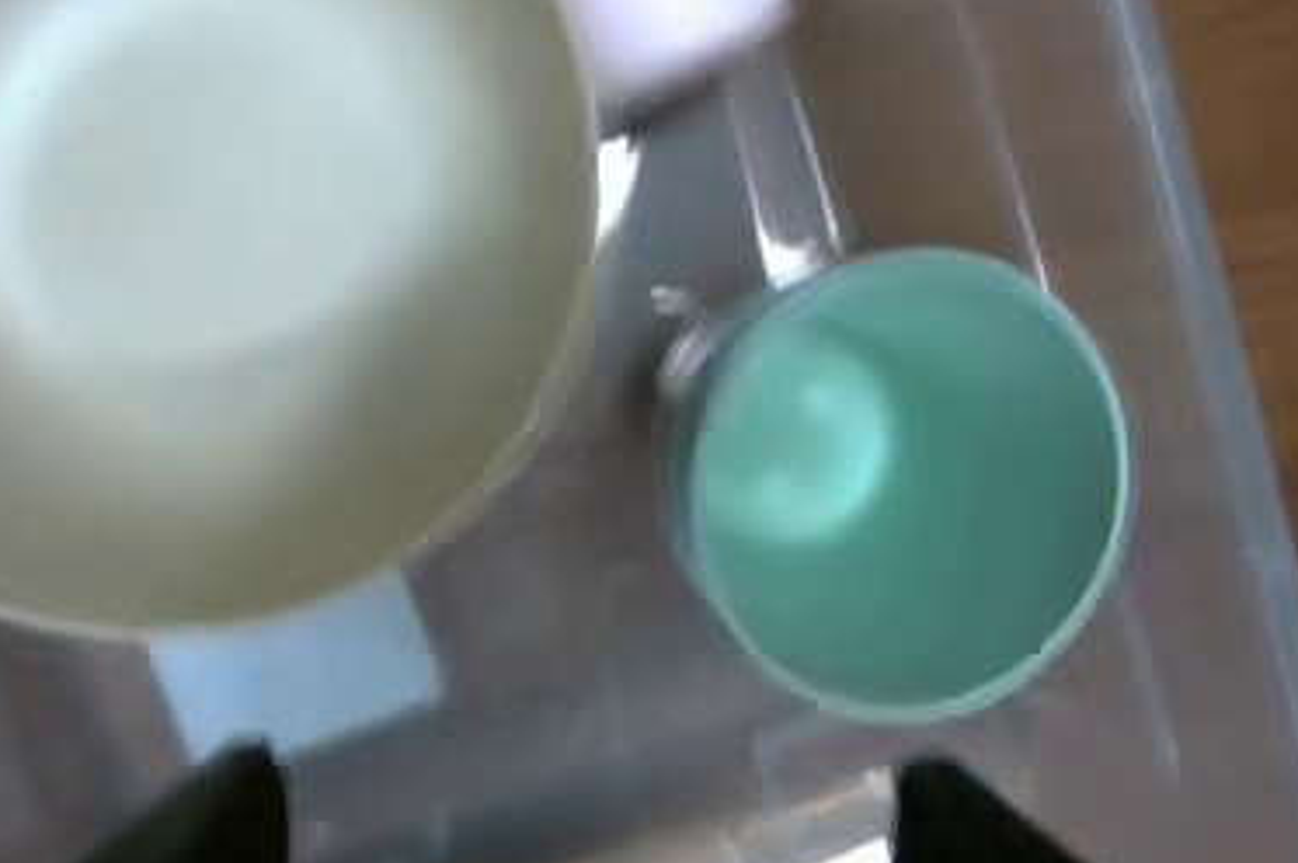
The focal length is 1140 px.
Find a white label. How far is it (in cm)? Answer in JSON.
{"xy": [290, 687], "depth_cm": 30.9}
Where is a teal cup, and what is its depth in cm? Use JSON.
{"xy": [909, 474], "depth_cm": 27.3}
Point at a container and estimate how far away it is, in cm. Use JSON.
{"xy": [1195, 252], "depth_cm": 31.9}
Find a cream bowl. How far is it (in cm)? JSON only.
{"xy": [127, 179], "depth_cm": 26.6}
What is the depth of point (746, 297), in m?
0.309
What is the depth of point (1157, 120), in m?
0.314
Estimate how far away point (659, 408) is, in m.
0.309
